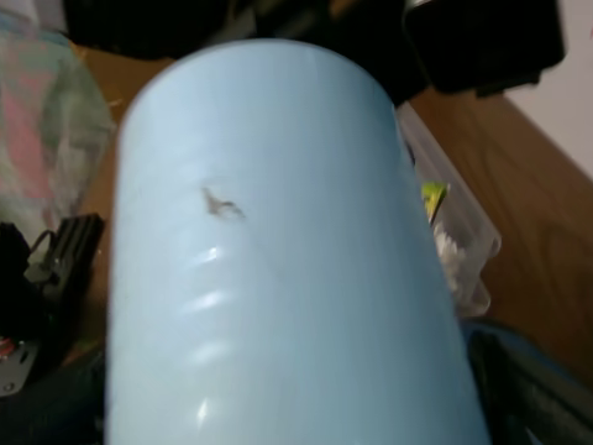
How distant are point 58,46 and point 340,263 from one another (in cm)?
97.7

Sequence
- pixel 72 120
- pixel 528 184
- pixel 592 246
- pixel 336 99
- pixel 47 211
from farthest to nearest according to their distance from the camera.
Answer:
1. pixel 47 211
2. pixel 72 120
3. pixel 528 184
4. pixel 592 246
5. pixel 336 99

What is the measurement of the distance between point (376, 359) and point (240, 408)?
0.021m

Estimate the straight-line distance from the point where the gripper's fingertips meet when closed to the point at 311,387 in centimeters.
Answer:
3.9

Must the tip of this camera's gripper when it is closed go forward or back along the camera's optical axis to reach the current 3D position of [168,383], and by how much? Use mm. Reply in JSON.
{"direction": "back", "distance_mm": 32}

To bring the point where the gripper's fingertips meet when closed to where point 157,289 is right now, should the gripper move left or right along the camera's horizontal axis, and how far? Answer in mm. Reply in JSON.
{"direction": "left", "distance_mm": 22}

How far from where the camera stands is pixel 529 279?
465 mm

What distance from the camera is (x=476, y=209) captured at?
0.421m

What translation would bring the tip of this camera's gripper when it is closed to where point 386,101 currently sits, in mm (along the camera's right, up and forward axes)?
(23, 63, 1)

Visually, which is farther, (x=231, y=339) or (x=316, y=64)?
(x=316, y=64)

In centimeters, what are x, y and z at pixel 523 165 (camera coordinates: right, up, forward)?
(34.4, 8.7, 60.8)

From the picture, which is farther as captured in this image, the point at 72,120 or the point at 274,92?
the point at 72,120

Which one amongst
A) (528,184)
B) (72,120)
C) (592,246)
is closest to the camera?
(592,246)

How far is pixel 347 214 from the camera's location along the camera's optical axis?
7.1 cm

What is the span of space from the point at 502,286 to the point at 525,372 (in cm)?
44.0

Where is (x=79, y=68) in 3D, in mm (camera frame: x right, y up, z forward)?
(-467, 332, 851)

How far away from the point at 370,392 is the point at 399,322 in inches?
0.50

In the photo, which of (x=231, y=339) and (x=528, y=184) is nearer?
(x=231, y=339)

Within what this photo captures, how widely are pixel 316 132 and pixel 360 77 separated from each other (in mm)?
24

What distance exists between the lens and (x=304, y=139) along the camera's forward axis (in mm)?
75

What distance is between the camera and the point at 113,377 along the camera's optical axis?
0.074 m

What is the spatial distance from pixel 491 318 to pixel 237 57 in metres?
0.440

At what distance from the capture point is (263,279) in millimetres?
63

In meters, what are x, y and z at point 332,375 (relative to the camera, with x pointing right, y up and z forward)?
(0.005, -0.022, 0.058)

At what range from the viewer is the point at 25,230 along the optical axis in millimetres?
1111

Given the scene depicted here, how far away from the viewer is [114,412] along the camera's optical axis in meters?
0.072

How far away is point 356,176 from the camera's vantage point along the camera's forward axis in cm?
7.6
